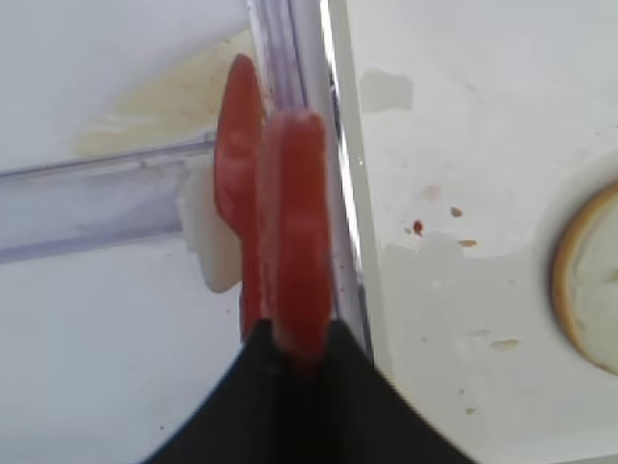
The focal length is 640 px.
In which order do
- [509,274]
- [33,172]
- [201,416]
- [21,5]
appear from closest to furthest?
[201,416], [21,5], [33,172], [509,274]

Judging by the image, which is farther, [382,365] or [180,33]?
[382,365]

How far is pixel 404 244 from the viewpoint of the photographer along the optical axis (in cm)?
25.1

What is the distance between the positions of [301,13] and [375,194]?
0.233 ft

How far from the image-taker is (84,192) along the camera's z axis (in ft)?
0.784

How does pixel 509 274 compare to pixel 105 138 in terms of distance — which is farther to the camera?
pixel 509 274

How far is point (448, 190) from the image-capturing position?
9.57 inches

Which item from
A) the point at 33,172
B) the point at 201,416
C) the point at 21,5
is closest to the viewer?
the point at 201,416

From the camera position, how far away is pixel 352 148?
0.772ft

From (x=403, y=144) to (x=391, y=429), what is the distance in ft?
0.550

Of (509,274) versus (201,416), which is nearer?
(201,416)

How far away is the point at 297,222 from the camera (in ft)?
0.309

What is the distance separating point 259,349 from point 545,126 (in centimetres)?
17.2

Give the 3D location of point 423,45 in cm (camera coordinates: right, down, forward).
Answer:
(4.0, -6.5, 22.3)

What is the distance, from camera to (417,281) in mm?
256

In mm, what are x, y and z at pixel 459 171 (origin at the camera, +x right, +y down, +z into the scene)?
(56, -23, 240)

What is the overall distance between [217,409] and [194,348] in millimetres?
185

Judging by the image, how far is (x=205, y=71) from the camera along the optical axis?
0.737 feet

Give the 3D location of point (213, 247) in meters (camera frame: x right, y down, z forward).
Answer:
(-0.028, 0.004, 0.189)

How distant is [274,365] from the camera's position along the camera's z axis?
0.320 ft

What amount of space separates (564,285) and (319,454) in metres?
0.170

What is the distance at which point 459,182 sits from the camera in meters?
0.242

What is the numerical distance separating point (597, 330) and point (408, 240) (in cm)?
7.9
